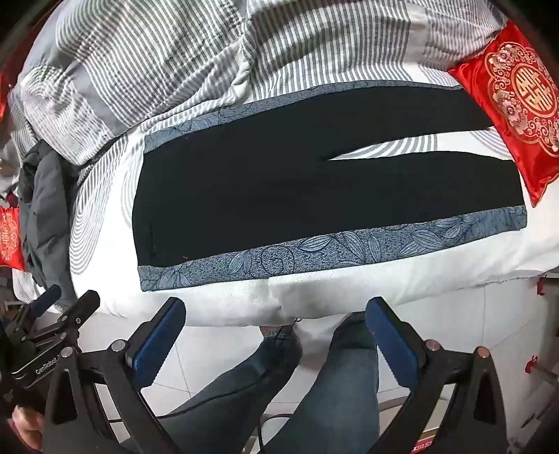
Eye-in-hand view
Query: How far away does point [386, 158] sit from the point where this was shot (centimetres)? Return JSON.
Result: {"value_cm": 29}
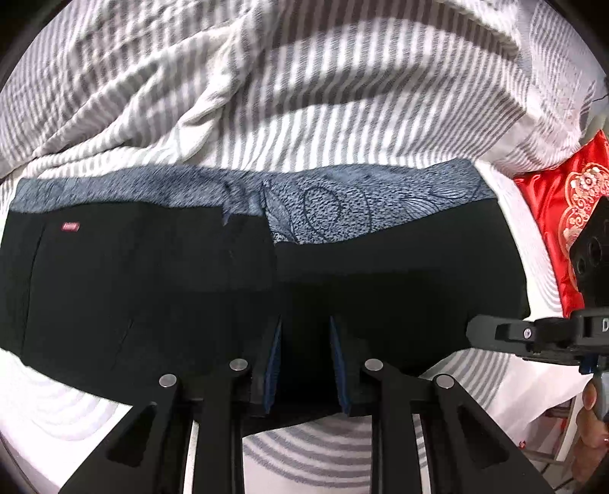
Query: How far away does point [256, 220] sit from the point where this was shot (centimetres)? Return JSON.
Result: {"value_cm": 17}
